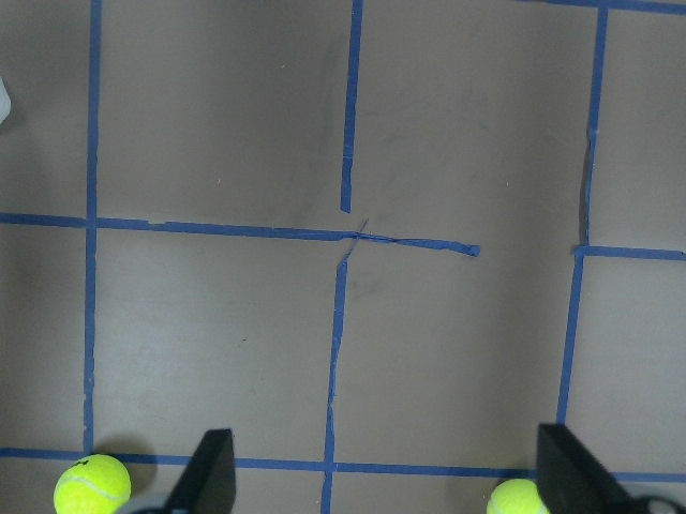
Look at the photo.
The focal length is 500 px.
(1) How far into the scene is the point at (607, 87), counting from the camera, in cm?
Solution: Approx. 48 cm
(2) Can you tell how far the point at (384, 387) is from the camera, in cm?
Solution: Approx. 50 cm
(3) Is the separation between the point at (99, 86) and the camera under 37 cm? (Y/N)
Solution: N
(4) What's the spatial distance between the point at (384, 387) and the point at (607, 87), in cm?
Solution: Approx. 37 cm
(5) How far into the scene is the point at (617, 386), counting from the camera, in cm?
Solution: Approx. 51 cm
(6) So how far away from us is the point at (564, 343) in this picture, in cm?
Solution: Approx. 51 cm
